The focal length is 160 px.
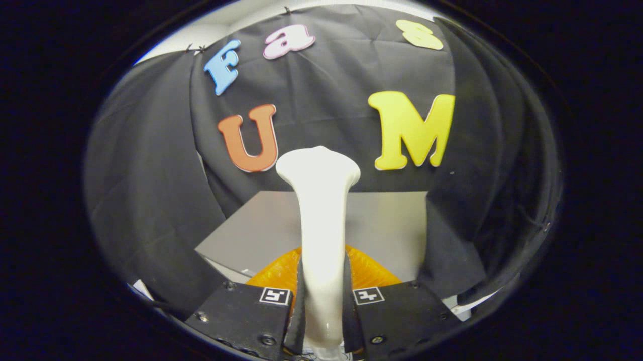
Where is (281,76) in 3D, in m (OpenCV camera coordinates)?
(-0.152, -0.414, 0.418)

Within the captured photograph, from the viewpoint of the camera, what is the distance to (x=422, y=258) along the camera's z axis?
0.17 metres

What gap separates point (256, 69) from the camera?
40.0cm

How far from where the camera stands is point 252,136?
526 millimetres

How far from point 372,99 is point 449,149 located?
14.51 inches

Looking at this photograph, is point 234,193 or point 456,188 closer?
point 456,188

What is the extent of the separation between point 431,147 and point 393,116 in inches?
7.26

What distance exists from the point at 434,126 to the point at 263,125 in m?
0.59

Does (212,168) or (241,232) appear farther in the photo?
(212,168)

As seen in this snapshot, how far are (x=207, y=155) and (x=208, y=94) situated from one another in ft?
1.05

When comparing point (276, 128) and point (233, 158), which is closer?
point (276, 128)

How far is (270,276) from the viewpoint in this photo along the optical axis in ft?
0.28

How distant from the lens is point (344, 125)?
481 mm

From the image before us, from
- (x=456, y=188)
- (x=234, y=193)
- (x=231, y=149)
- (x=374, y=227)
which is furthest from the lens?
(x=234, y=193)

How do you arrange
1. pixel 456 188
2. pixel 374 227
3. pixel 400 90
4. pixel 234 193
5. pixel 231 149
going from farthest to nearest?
1. pixel 234 193
2. pixel 231 149
3. pixel 400 90
4. pixel 374 227
5. pixel 456 188

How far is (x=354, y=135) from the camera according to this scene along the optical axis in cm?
49.3

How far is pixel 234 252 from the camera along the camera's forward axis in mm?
223

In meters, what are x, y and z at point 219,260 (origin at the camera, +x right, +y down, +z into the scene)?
(-0.182, 0.154, 0.198)

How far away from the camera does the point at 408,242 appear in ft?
0.70

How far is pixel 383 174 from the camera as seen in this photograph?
53.9 centimetres

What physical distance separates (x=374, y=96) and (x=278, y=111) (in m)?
0.32

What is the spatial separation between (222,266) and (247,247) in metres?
0.07

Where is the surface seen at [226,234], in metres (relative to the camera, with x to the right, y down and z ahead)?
(-0.205, 0.123, 0.272)
